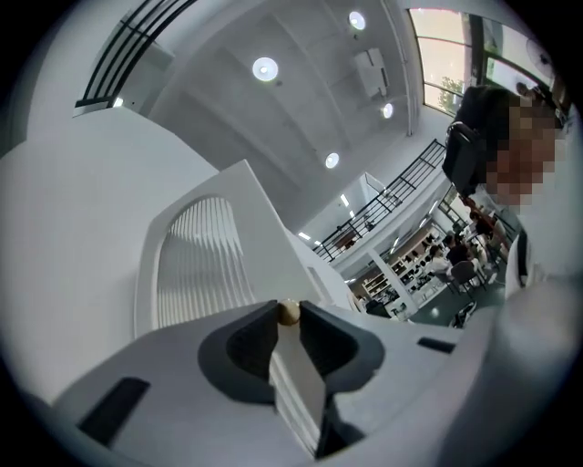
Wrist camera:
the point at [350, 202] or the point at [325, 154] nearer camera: The point at [325, 154]
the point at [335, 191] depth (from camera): 5.63 meters
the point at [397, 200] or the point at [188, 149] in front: The point at [188, 149]
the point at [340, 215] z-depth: 6.16 meters
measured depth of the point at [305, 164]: 4.66 meters
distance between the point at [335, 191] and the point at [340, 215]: 1.19 meters
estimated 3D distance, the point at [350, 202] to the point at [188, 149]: 5.99 meters
